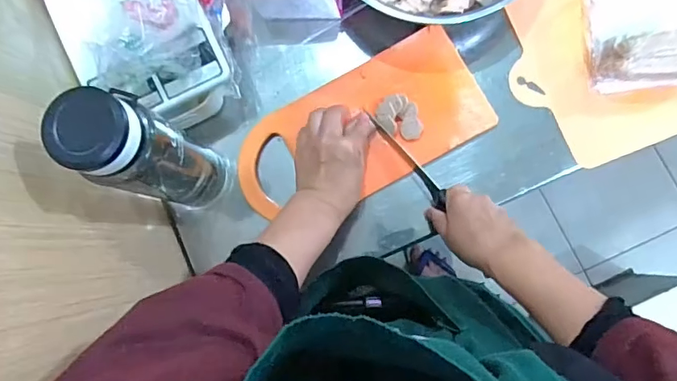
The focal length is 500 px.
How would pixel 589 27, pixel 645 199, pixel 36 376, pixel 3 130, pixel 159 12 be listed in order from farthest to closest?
pixel 645 199 → pixel 589 27 → pixel 159 12 → pixel 3 130 → pixel 36 376

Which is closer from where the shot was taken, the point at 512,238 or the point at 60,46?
the point at 512,238

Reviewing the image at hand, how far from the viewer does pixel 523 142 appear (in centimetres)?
58.7

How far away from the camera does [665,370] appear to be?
1.081 feet

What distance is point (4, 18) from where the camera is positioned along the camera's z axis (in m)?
0.466

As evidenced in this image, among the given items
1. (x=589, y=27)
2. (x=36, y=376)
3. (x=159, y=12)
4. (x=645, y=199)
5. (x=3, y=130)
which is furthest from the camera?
(x=645, y=199)

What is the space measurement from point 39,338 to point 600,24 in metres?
0.622

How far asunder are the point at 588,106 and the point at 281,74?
36.8cm

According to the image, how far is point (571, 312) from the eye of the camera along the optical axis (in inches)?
16.27

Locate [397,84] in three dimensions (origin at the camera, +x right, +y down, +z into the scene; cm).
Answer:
(7.0, -12.6, 58.9)

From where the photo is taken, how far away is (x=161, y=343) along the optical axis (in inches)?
11.58

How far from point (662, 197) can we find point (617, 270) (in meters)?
0.209

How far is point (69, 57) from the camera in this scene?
539mm

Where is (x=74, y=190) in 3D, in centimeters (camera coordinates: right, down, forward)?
(-23.8, 0.0, 44.7)

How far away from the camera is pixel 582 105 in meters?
0.574

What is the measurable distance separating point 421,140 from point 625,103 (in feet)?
0.762

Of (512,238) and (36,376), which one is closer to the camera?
(36,376)

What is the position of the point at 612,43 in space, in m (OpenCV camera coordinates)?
(0.299, -0.160, 0.539)

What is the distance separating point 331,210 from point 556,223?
2.982 ft

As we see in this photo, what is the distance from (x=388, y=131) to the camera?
574 mm

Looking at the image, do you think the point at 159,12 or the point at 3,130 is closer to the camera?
the point at 3,130

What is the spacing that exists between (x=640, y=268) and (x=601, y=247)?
0.103m

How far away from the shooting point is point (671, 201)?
120.9cm
